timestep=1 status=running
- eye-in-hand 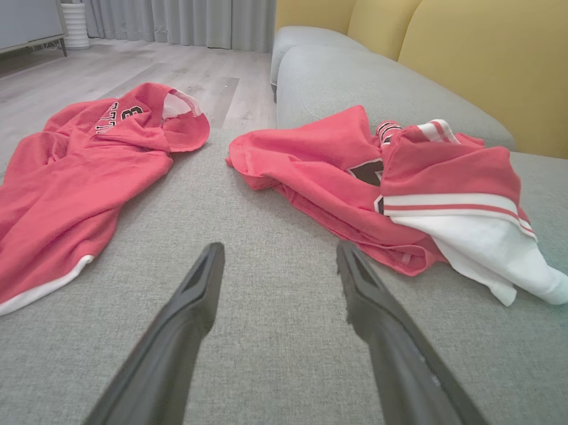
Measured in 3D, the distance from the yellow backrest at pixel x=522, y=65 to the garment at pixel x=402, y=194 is 87.3 cm.
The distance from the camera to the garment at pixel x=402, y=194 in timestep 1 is 21.4 cm.
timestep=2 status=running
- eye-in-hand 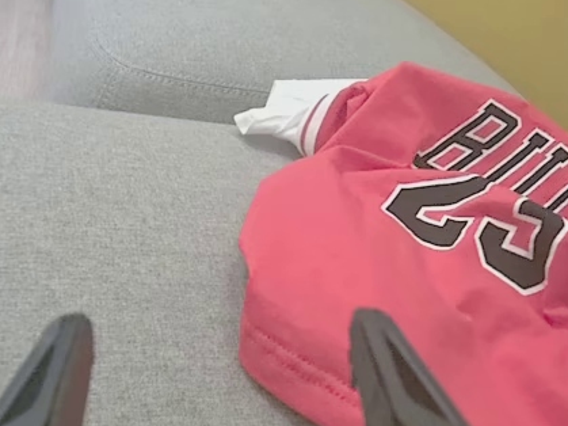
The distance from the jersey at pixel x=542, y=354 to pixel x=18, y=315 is 20.9 cm.
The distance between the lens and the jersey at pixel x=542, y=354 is 27.7 cm.
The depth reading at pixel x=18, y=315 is 23.6 cm.
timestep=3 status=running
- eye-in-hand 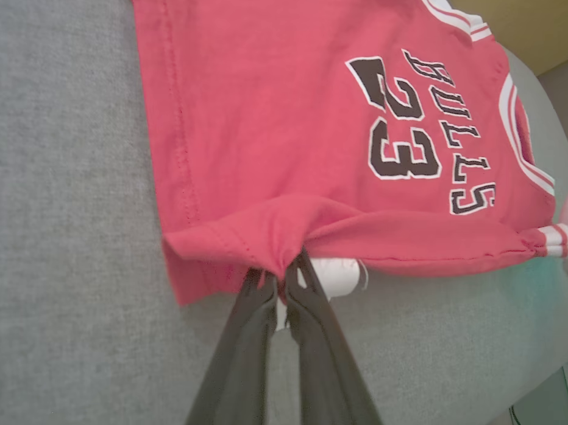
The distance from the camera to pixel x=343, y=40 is 21.4 cm.
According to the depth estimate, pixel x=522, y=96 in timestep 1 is 75.9 cm from the camera.
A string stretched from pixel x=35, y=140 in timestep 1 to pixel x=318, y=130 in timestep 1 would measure 27.7 cm.
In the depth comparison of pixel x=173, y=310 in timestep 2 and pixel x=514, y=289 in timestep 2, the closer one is pixel x=173, y=310 in timestep 2.
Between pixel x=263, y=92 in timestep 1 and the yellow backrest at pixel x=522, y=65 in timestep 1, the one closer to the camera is the yellow backrest at pixel x=522, y=65 in timestep 1.
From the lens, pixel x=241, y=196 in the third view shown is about 14.7 cm away.
